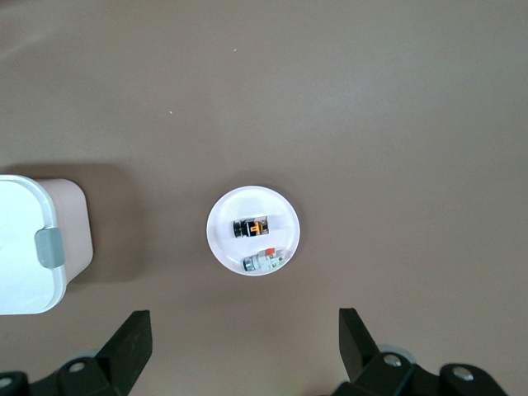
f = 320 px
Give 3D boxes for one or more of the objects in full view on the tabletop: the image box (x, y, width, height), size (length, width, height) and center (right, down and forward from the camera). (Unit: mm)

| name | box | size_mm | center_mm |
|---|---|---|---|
| white round plate | [206, 186, 94, 90] | [178, 178, 16] | [-21, 66, 639] |

